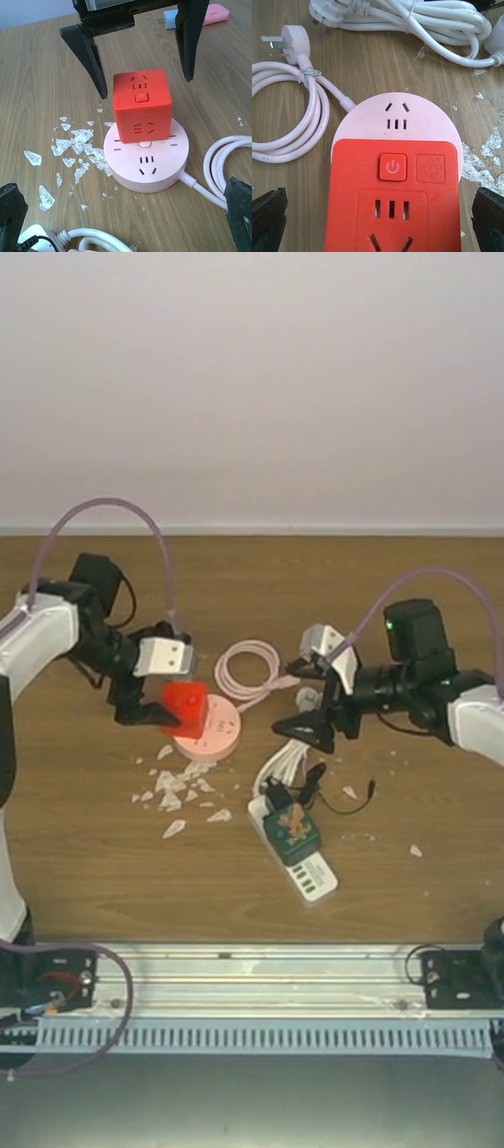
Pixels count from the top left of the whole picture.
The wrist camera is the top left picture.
Please work out how wide the red cube plug located at (142, 106) is. I need it in cm. A rough figure will do. Just the number.
6
Camera distance of the red cube plug located at (142, 106) (cm)? A rough figure will do. Just the number.
21
